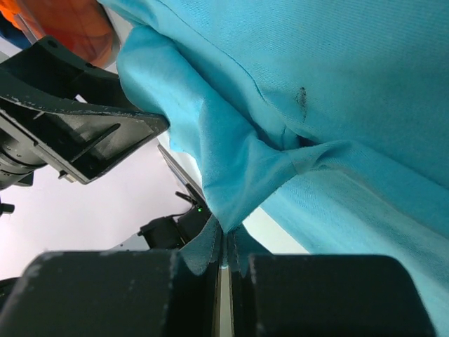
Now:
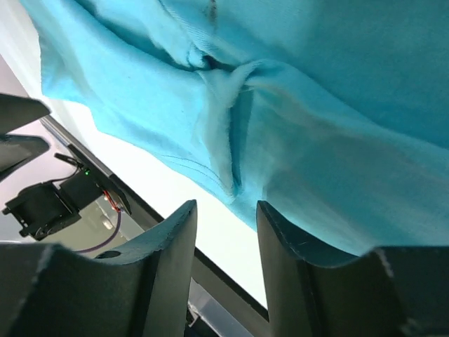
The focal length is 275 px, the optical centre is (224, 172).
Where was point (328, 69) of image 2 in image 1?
[421, 157]
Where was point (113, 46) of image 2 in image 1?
[222, 116]
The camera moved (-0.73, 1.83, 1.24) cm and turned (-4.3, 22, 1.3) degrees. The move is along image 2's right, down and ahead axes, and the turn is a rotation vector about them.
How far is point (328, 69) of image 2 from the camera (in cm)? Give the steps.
Same point in image 1: (421, 157)
Lens distortion: too large to triangulate
Depth by eye: about 8.0 cm
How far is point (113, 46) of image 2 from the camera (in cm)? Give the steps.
Same point in image 1: (222, 116)
Lens distortion: small
Corrected for the turn = (222, 116) rotated by (4.3, -22, -1.3) degrees = (108, 90)
Disparity in y = 90 - 46 = 44 px
Pixels from centre = 90 - 172 = -82 px
Depth = (focal length * move down - pixels from centre * move ahead) / disparity = (275 * 1.83 - (-82) * 1.24) / 44 = (503.25 - (-101.68)) / 44 = 604.93 / 44 = 13.7 cm
